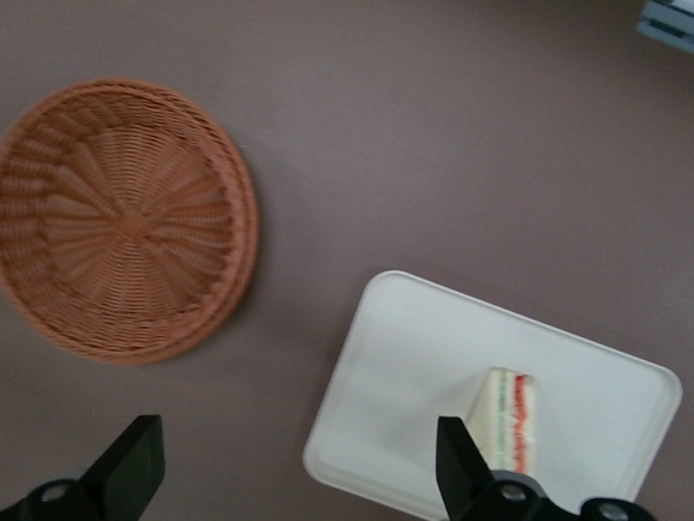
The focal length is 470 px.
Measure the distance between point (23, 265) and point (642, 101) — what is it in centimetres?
69.4

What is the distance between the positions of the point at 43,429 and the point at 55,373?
0.07 metres

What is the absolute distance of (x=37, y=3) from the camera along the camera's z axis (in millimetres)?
512

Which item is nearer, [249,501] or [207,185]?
[207,185]

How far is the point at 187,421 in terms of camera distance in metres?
0.54

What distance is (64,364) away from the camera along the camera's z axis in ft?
1.77

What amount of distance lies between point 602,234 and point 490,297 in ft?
0.46

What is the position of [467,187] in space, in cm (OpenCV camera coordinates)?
(13.3, -8.0, 51.8)

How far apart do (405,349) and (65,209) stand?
415mm

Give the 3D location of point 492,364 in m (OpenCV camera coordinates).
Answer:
(0.166, 0.119, 0.530)

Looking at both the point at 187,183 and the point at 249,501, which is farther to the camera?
the point at 249,501

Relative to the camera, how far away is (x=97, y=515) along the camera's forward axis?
9.2 centimetres

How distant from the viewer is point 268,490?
0.55m

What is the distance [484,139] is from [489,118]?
0.92 inches

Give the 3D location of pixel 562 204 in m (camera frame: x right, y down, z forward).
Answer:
(0.237, -0.061, 0.517)

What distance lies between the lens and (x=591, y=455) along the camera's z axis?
1.759 feet

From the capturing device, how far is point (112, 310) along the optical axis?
0.53 metres

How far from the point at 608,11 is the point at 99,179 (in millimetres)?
577

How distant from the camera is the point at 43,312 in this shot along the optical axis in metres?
0.49

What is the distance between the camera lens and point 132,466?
0.12 meters
